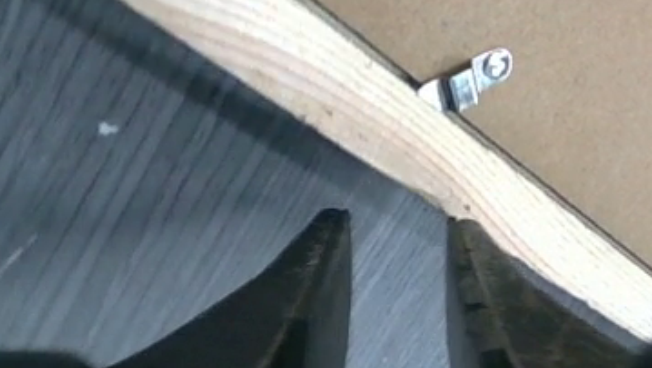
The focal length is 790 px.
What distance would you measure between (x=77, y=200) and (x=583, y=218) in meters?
0.110

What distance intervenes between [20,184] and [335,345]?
0.060 meters

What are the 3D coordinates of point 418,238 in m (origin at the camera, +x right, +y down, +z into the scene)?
(0.022, 0.012, 0.179)

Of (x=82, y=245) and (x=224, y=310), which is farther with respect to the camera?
(x=82, y=245)

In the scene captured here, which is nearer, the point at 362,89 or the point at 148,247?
the point at 362,89

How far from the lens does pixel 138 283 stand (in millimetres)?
156

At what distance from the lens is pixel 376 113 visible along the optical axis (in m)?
0.134

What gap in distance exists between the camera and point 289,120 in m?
0.152

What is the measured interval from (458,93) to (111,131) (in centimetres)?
6.3

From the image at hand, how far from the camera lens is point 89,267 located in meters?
0.151

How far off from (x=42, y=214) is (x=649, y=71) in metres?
0.127

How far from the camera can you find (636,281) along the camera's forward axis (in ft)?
0.610

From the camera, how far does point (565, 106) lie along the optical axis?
163 millimetres

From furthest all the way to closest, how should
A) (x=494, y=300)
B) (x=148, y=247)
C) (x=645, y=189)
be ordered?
(x=645, y=189), (x=148, y=247), (x=494, y=300)

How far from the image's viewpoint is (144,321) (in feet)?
0.529

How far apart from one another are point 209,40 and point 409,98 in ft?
0.123

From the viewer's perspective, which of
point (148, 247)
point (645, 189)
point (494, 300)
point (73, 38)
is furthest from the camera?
point (645, 189)

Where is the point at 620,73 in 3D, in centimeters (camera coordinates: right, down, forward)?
(6.5, -2.4, 16.5)

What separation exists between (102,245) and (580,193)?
103 millimetres

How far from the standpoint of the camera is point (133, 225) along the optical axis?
150mm

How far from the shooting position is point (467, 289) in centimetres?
10.7

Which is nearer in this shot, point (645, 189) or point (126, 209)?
point (126, 209)

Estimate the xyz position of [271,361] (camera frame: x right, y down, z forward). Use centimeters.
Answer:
(-0.5, 1.8, 8.0)
